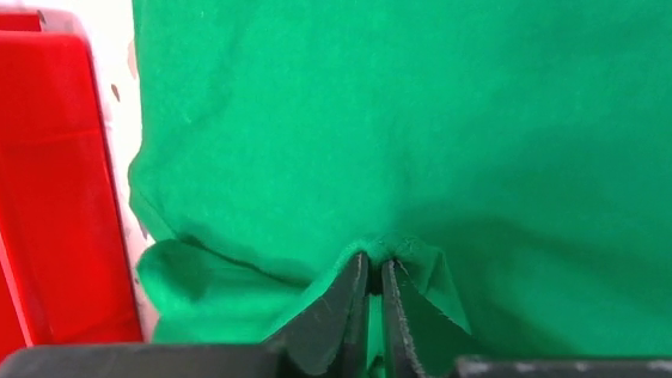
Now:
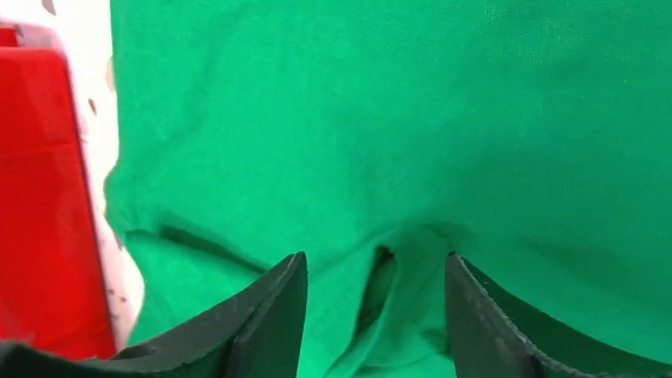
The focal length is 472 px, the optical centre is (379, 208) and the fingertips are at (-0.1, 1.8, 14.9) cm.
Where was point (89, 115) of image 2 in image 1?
[112, 101]
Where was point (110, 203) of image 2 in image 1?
[135, 190]
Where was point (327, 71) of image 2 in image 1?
[360, 43]
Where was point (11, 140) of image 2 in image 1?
[36, 127]
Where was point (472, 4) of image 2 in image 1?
out of view
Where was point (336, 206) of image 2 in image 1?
[369, 189]
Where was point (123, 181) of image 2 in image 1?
[148, 167]
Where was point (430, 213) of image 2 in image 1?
[470, 196]
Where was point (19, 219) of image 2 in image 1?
[46, 207]
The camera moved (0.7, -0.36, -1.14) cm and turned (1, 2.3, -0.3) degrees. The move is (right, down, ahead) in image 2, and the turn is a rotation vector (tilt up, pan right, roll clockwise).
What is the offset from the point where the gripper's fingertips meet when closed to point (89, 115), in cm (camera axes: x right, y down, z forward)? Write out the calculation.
Same point in image 1: (112, 101)
Lens distortion: small
Corrected for the turn = (112, 101) rotated by (-1, -2.3, 0.3) degrees = (88, 106)
Shift in y = 106 - 115 = -9 px, too small to triangulate
Depth ≈ 30.7 cm
Right of the camera ≈ -19.1 cm
Down from the camera ≈ -6.1 cm
Offset = (right, down, depth) - fingertips = (-19.1, -6.1, 30.7) - (-0.1, 1.8, 14.9) = (-19.0, -7.9, 15.8) cm
Would the fingertips close on that exact spot? no
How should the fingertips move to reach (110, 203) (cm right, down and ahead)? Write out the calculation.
Same point in image 1: (135, 190)
Lens distortion: small
Corrected for the turn = (135, 190) rotated by (-1, -2.3, 0.3) degrees = (111, 197)
Shift in y = 197 - 203 = -6 px, too small to triangulate
Depth ≈ 29.3 cm
Right of the camera ≈ -16.9 cm
Down from the camera ≈ -0.3 cm
Offset = (right, down, depth) - fingertips = (-16.9, -0.3, 29.3) - (-0.1, 1.8, 14.9) = (-16.8, -2.1, 14.4) cm
Would the fingertips close on that exact spot? no
